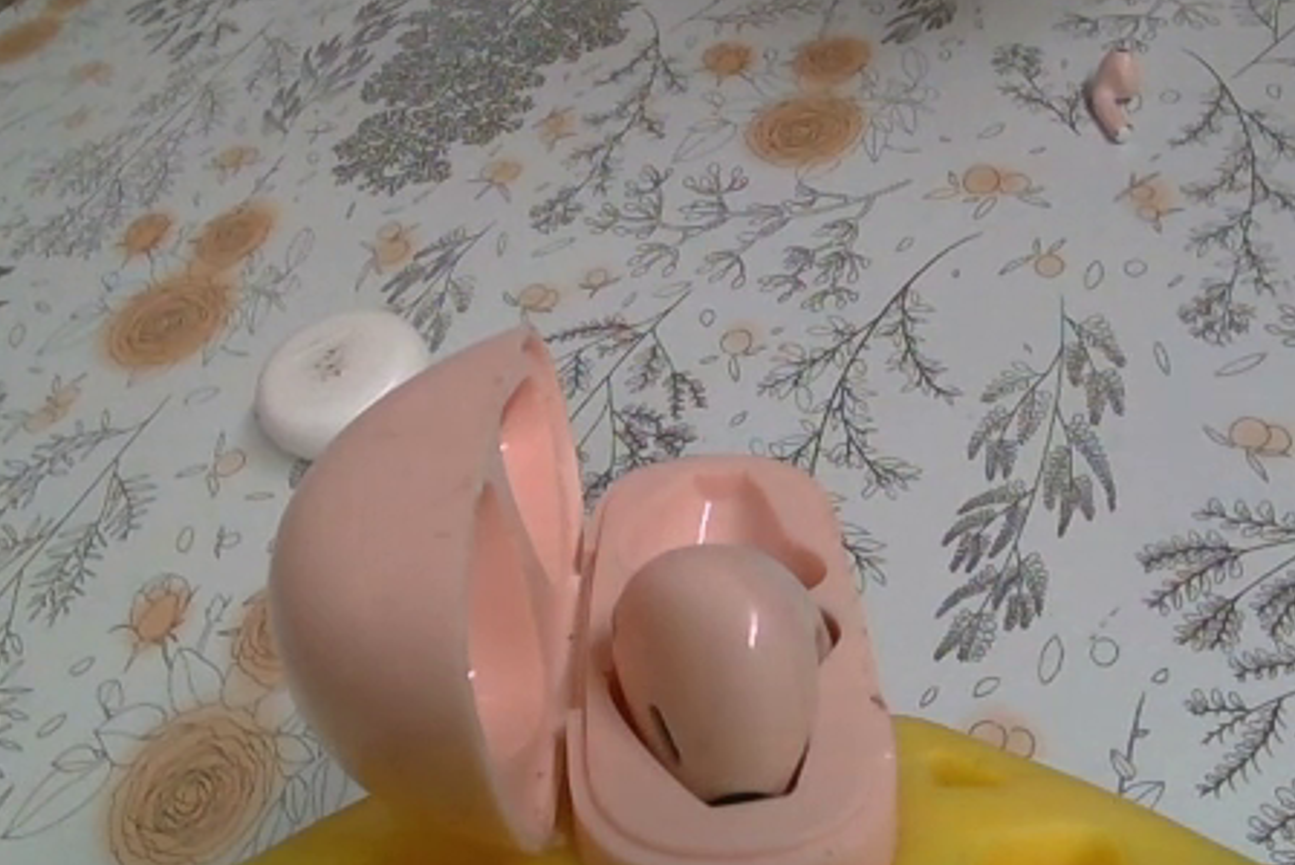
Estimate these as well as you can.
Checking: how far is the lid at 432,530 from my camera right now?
7 cm

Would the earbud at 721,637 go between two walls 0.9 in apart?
Yes

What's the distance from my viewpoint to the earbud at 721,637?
7 cm

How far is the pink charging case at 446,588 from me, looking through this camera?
6 cm

